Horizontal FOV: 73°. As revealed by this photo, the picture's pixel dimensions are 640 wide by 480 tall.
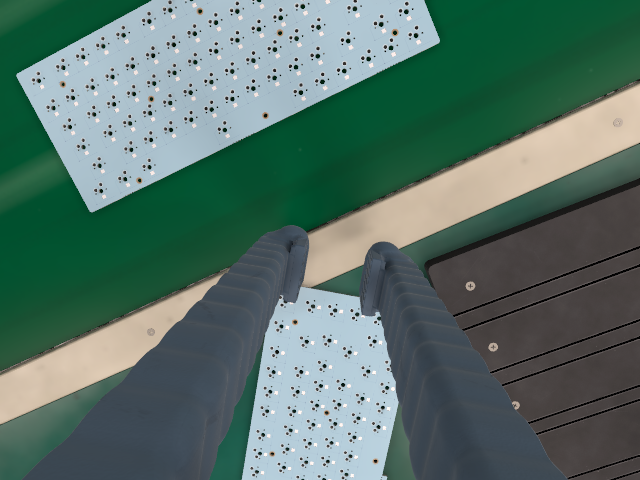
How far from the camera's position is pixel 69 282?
0.384m

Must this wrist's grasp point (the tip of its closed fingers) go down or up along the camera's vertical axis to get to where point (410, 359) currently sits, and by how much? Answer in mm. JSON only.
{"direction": "down", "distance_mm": 23}

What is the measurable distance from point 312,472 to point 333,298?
0.545 ft

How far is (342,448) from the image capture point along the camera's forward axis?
387mm

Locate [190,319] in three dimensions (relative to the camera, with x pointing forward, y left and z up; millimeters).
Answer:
(135, 41, -25)

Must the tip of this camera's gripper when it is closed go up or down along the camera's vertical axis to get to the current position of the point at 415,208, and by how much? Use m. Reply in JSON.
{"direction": "up", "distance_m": 0.046}

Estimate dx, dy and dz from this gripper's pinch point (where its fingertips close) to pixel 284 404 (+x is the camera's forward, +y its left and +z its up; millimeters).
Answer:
(80, 42, -126)

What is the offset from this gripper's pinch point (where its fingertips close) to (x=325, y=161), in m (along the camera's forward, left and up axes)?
(0.054, 0.006, 0.085)

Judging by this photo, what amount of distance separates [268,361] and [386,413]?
0.373 feet

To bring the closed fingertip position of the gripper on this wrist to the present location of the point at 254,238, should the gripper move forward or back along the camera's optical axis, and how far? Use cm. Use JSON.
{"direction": "forward", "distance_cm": 6.7}

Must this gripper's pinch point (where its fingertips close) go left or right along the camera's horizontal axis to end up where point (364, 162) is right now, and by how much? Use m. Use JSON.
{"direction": "right", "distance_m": 0.027}

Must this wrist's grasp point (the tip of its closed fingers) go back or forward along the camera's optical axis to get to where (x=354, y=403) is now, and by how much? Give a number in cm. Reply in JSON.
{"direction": "forward", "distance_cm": 7.7}

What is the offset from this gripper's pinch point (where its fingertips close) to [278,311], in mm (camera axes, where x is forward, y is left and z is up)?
(65, 46, -41)

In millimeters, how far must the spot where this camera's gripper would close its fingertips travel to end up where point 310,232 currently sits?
70

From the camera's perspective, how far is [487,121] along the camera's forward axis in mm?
345

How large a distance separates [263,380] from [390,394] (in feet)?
0.368

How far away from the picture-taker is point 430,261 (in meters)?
0.352

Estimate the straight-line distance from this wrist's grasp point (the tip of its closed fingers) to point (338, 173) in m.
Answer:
0.094

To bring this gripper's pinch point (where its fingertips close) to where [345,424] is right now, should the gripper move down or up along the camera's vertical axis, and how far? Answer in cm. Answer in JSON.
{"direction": "down", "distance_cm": 14.4}

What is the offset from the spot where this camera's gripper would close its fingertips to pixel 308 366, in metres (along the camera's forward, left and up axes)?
(0.073, 0.020, -0.090)
